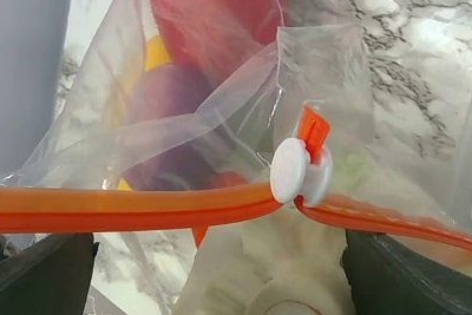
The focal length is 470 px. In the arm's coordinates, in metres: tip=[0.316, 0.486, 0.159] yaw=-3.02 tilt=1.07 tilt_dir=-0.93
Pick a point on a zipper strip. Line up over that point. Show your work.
Zipper strip: at (149, 202)
Going straight down, the gripper lands at: (391, 202)
Error right in the picture ≈ 0.017 m (measured in the arm's xy plane; from this camera angle, the point appears left of the landing spot)
Error up in the picture ≈ 0.012 m
Picture right, in the arm's axes = (cos(yaw), sin(yaw)) = (cos(-3.02), sin(-3.02)) = (-0.993, -0.121)
Picture up, in the arm's axes = (-sin(yaw), cos(yaw)) = (0.121, -0.993)
Move = error right * picture right + error up * picture up = 0.017 * (-0.993, -0.121) + 0.012 * (0.121, -0.993) = (-0.015, -0.014) m
Target = tip + move = (0.316, 0.486) + (-0.015, -0.014) = (0.301, 0.472) m
Length of the move = sqrt((-0.015)^2 + (-0.014)^2) = 0.021 m
Lined up before the move (within 0.02 m)? 0.021 >= 0.02, so no
